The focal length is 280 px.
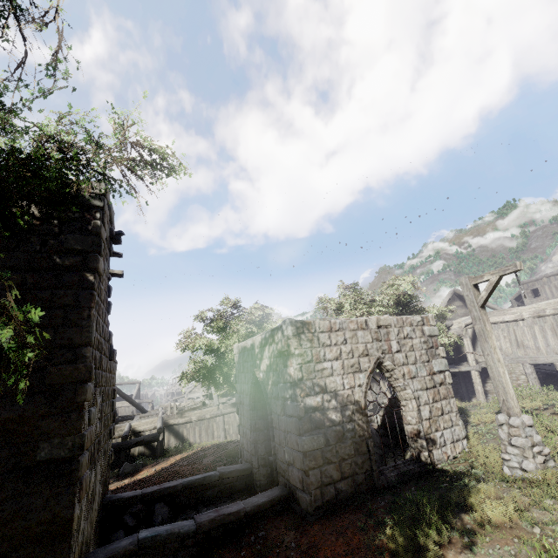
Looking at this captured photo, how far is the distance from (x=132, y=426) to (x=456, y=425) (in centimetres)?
2226

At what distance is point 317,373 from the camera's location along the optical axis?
25.6 ft

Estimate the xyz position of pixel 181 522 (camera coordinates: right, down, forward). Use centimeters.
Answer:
(-238, 596, 683)

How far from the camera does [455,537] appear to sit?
495cm

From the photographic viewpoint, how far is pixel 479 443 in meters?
9.20

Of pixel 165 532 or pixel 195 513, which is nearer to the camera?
pixel 165 532

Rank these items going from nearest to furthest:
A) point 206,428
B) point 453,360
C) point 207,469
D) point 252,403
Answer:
point 252,403, point 207,469, point 453,360, point 206,428

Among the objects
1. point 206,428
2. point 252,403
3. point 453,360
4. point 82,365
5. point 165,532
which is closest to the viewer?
point 82,365

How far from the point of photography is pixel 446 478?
24.2ft

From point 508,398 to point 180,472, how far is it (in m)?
13.4

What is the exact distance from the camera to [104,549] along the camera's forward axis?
608cm

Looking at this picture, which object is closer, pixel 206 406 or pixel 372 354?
pixel 372 354

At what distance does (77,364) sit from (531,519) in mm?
8750

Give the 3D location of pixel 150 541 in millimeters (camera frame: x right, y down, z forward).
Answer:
(-2866, 5859, 6219)

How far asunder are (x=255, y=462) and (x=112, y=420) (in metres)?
5.40

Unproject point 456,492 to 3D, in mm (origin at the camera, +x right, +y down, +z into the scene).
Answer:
(3706, 4453, 5828)

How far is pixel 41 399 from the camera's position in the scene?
531 cm

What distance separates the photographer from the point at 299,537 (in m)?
6.12

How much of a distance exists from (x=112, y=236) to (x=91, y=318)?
125 inches

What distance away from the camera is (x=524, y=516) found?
196 inches

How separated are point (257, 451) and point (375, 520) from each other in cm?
523

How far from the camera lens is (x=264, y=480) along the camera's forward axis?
975 cm

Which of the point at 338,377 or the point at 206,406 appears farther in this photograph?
the point at 206,406
